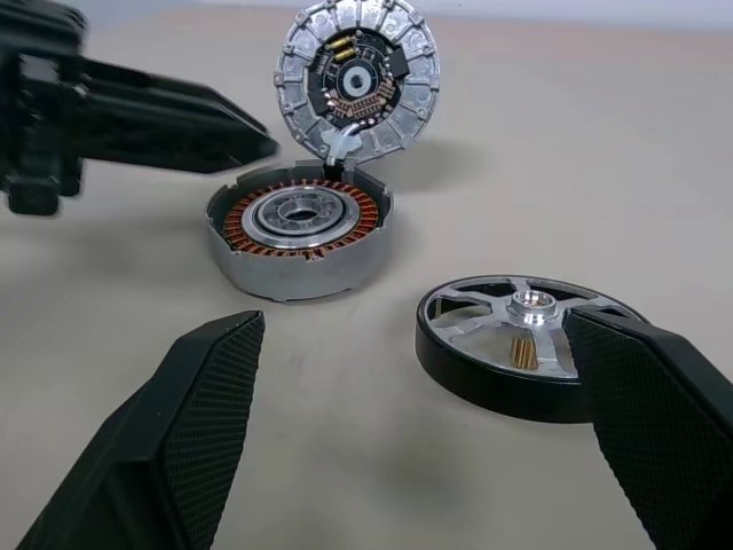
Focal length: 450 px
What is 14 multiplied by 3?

42

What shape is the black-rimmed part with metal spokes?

It is round, like a wheel.

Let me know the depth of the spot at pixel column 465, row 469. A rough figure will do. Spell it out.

fifteen centimetres

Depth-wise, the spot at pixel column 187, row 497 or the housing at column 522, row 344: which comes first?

the spot at pixel column 187, row 497

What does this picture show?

Disassembled parts of what looks like an electric motor lie on a pale tabletop, with black gripper fingers at the edges and another dark gripper-like device at the upper left.

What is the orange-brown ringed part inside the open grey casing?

Copper wire windings

